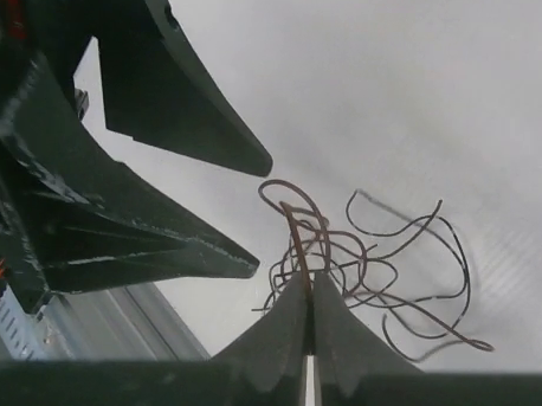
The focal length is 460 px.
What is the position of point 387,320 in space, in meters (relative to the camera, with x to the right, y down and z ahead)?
(0.072, 0.072, 0.275)

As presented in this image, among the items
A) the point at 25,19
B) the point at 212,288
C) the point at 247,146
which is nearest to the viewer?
the point at 25,19

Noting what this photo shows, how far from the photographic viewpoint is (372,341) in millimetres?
88

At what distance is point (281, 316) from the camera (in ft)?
0.340

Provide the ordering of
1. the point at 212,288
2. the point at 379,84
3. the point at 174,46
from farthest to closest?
1. the point at 212,288
2. the point at 379,84
3. the point at 174,46

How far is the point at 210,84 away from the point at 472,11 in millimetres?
190

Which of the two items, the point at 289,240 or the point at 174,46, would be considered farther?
the point at 289,240

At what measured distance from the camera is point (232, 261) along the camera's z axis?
0.185m

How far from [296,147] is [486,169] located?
131mm

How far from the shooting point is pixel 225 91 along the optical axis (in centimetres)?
37.8

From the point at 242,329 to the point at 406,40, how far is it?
22.8 centimetres

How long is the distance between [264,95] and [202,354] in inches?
7.86

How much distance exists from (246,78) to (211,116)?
0.574ft

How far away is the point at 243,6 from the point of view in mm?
387

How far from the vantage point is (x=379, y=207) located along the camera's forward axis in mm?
292

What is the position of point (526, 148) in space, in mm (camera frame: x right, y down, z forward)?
(146, -32, 254)

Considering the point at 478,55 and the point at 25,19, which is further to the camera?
the point at 478,55

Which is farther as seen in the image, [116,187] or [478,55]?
[478,55]

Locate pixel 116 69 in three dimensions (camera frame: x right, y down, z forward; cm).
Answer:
(-6.1, -5.3, 19.3)

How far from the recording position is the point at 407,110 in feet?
0.971

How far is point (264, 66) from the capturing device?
1.191 ft

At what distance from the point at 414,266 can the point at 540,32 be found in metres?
0.156

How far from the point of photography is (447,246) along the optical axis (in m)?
0.265
